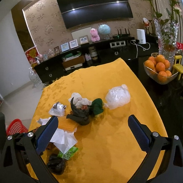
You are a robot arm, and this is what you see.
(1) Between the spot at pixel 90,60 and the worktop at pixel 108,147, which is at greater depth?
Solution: the spot at pixel 90,60
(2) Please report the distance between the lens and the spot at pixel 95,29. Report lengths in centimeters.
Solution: about 98.3 centimeters
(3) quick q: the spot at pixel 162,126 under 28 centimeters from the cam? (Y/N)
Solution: Y
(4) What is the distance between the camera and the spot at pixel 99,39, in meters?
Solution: about 1.101 meters
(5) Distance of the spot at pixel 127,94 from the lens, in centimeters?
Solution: about 25.2 centimeters
